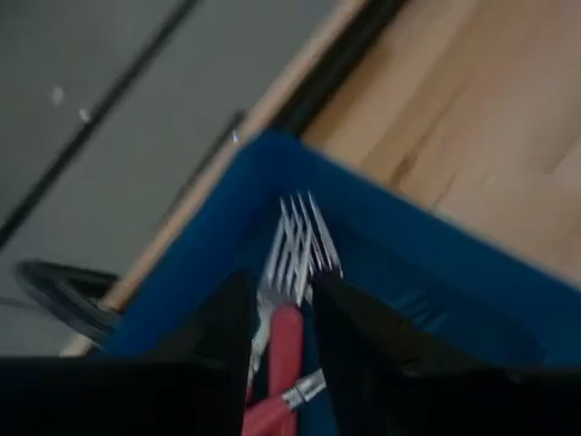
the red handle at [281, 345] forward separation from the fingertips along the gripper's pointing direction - 85 mm
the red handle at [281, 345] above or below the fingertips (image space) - below
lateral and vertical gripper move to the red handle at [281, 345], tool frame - right 4 mm, then down 84 mm
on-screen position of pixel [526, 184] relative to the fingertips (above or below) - above
